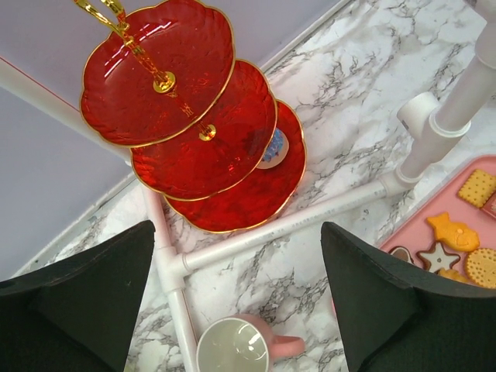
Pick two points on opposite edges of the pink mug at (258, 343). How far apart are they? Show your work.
Real span: about 11.8 cm
Opposite edges: (198, 343), (304, 343)
Span in pixels = 304 - 198 = 106 px
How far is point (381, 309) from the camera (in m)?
0.081
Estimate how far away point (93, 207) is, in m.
0.555
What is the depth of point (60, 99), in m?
0.347
